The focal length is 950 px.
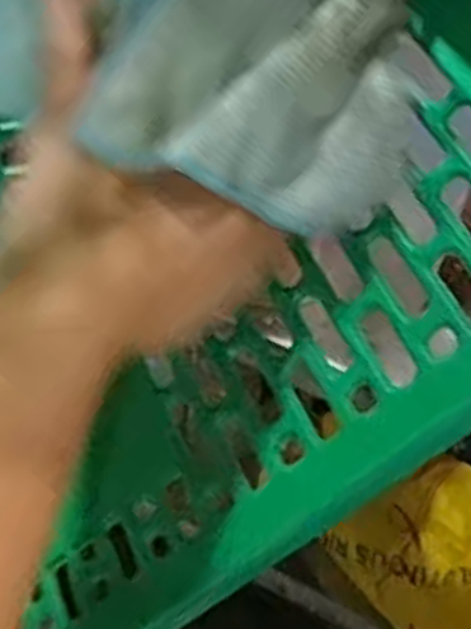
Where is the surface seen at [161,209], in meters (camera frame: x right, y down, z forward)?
(-0.022, -0.031, 0.280)

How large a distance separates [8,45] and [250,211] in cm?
10.8

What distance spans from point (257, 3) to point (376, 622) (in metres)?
0.887

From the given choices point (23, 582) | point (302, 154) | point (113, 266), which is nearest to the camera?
point (23, 582)

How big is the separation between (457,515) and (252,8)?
2.454 ft

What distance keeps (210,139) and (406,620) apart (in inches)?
32.36

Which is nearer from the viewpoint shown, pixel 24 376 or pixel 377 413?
pixel 24 376

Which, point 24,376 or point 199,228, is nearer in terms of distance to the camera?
point 24,376

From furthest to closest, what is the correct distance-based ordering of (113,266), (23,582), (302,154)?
1. (302,154)
2. (113,266)
3. (23,582)

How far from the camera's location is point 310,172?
289 millimetres

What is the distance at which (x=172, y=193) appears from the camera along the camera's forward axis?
0.283 meters

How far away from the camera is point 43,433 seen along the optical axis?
0.804 ft

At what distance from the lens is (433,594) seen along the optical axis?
3.261 feet

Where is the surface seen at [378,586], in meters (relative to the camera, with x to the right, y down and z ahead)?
(0.143, 0.275, 1.000)

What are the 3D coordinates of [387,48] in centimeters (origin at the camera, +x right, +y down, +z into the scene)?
(4.6, -8.2, 29.7)

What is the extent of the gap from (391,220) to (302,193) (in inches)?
1.19

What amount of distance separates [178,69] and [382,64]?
62 mm

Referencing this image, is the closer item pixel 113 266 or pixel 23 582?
pixel 23 582

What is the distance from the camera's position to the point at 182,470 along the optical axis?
32.4 centimetres

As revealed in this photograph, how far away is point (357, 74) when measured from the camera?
0.989 ft

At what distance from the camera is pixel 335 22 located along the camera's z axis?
28.3 cm

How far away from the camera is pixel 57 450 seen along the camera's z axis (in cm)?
24.7

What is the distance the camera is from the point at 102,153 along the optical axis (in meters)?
0.286
